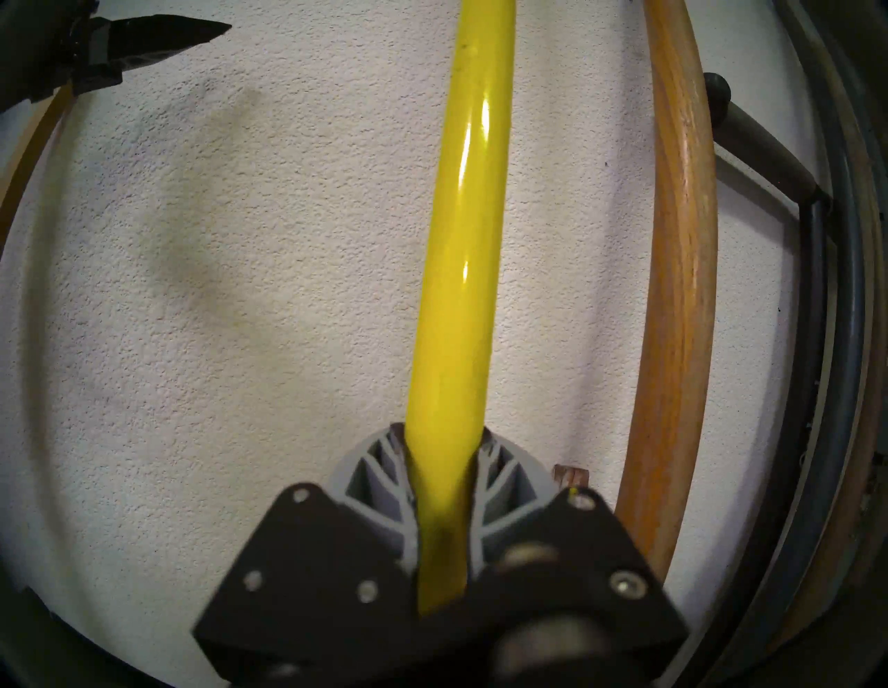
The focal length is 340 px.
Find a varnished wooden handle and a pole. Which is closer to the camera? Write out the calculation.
Varnished wooden handle: pixel (672, 289), depth ≈ 15.8 cm
Pole: pixel (460, 268), depth ≈ 10.6 cm
Compare the depths: 10.6 < 15.8
Answer: pole
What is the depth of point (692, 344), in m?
0.150
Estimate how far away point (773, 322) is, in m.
0.260
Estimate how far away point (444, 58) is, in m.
0.200
